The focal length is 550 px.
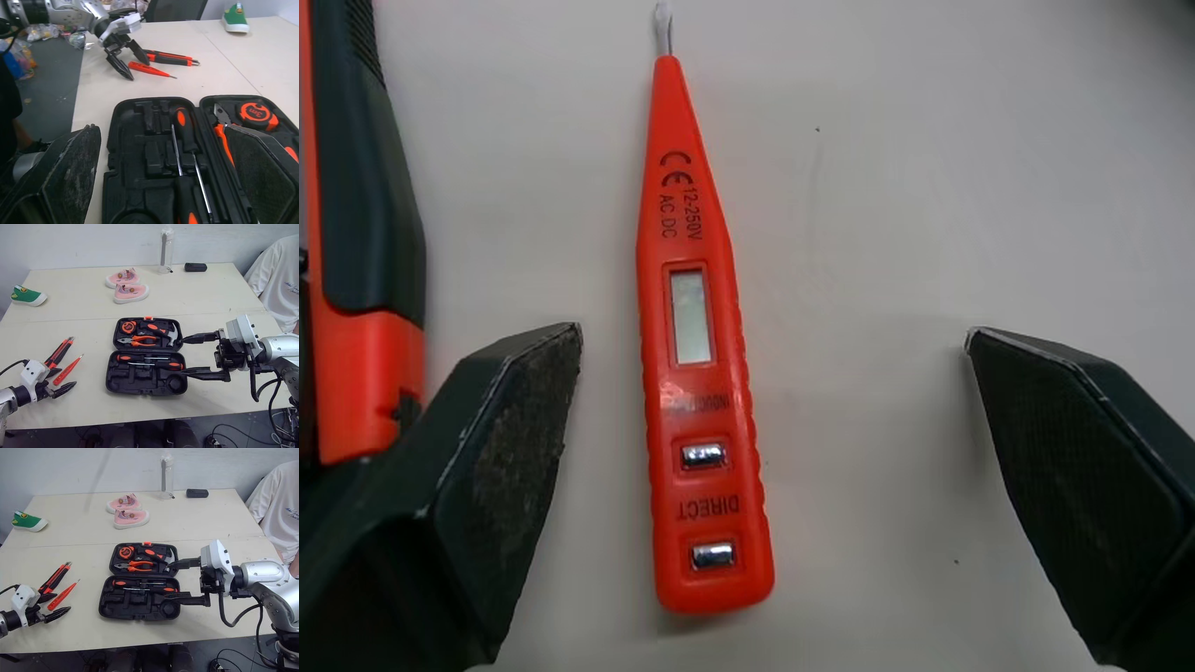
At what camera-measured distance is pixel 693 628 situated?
8.8 centimetres

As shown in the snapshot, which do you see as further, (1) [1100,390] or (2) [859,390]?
(2) [859,390]

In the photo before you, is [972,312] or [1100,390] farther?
[972,312]

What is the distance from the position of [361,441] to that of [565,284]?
4.2 centimetres

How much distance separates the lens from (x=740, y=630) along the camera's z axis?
3.45 inches

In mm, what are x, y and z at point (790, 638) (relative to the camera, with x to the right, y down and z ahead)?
(7, 49, 87)

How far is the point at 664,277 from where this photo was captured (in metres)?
0.095

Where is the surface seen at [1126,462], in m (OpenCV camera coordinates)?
(0.043, 0.014, 0.061)

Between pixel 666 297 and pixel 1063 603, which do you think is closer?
pixel 1063 603

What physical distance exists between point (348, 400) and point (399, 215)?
1.36 inches

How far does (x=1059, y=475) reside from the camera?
0.237 ft

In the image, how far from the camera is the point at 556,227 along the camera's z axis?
0.108 meters

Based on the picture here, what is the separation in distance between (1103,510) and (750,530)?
0.046m

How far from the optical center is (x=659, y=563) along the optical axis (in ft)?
0.266

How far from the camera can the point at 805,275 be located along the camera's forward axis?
108mm

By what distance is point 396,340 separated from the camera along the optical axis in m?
0.091

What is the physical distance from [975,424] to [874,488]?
23 mm

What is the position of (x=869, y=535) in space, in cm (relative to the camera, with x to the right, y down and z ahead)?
(2.1, 3.4, 9.3)

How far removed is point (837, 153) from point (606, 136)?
48mm

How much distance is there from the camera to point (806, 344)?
4.09 inches

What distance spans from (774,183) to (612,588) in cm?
8.1
